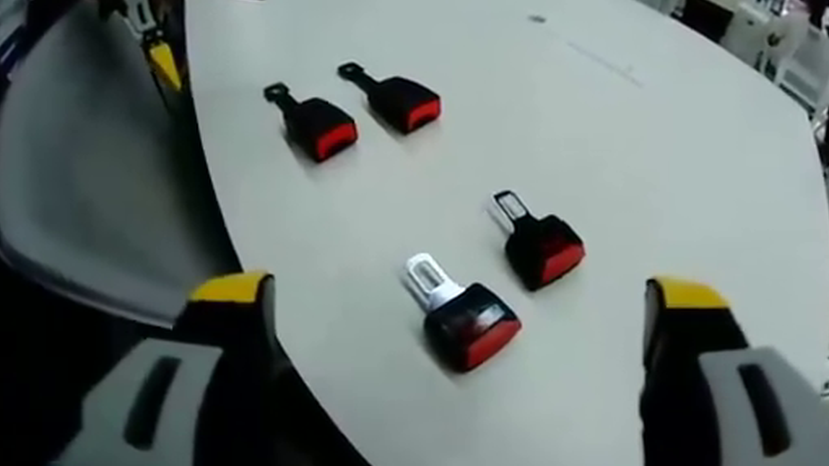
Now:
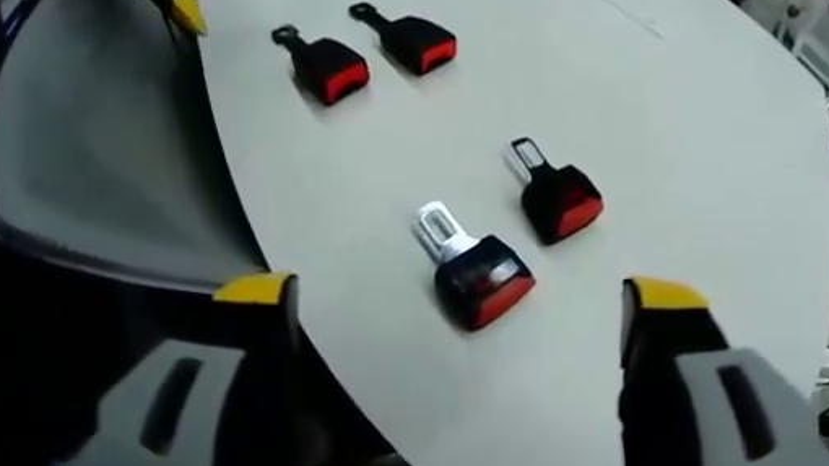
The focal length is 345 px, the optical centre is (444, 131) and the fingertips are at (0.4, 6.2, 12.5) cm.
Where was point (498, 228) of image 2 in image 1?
[483, 276]
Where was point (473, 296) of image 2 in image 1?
[461, 340]
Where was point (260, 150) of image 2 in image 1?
[254, 204]
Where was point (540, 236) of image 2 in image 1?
[524, 282]
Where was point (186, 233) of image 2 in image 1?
[180, 276]
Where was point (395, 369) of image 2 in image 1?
[389, 409]
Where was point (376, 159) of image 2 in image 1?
[365, 214]
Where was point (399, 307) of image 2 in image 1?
[390, 351]
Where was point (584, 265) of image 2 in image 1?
[569, 308]
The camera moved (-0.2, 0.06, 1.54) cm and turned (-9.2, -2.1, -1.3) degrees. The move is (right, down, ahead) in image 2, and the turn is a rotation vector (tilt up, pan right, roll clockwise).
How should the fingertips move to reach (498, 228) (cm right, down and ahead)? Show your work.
In image 1: (483, 276)
Lens distortion: too large to triangulate
Depth ~ 23.5 cm
Right of the camera ~ 3.8 cm
Down from the camera ~ 6.8 cm
From the fingertips = (right, down, depth) - fingertips = (3.8, 6.8, 23.5) - (0.4, 6.2, 12.5) = (3.4, 0.6, 11.0) cm
Between the fingers? no
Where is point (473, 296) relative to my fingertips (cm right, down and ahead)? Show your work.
In image 1: (461, 340)
Lens distortion: too large to triangulate
Depth ~ 17.9 cm
Right of the camera ~ 1.6 cm
Down from the camera ~ 9.3 cm
From the fingertips = (right, down, depth) - fingertips = (1.6, 9.3, 17.9) - (0.4, 6.2, 12.5) = (1.2, 3.1, 5.4) cm
Between the fingers? no
